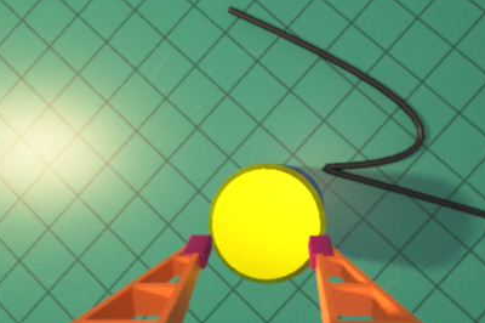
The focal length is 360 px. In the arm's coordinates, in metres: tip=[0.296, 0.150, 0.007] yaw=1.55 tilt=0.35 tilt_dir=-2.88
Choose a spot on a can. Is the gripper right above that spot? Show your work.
Can: at (266, 221)
Where the gripper would land: (274, 224)
Gap right in the picture ≈ -0.005 m
Gap up in the picture ≈ 0.002 m
Picture right, in the arm's axes = (cos(yaw), sin(yaw)) = (cos(1.55), sin(1.55)) = (0.021, 1.000)
Picture up, in the arm's axes = (-sin(yaw), cos(yaw)) = (-1.000, 0.021)
Move = gap right · picture right + gap up · picture up = -0.005 · (0.021, 1.000) + 0.002 · (-1.000, 0.021) = (-0.002, -0.005) m
New position = tip + move = (0.296, 0.150) + (-0.002, -0.005) = (0.294, 0.145) m
Distance to move = √((-0.002)² + (-0.005)²) = 0.005 m
Lined up (within 0.02 m)? 0.005 < 0.02, so yes
